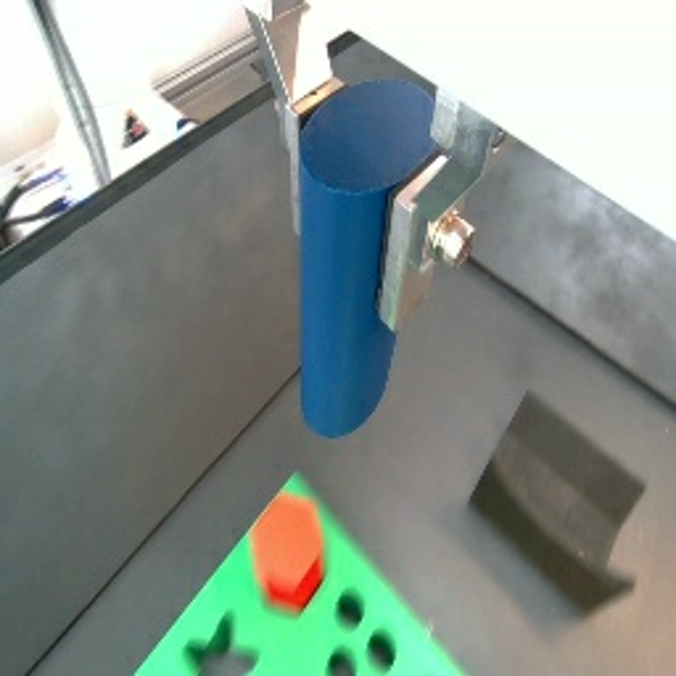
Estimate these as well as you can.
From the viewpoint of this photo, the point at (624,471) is 15.2 inches away.
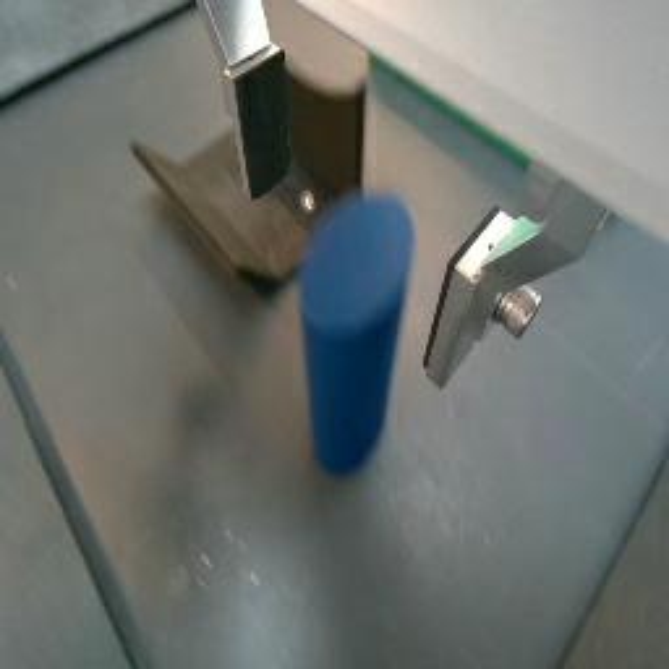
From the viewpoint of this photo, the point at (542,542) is 7.7 inches away.
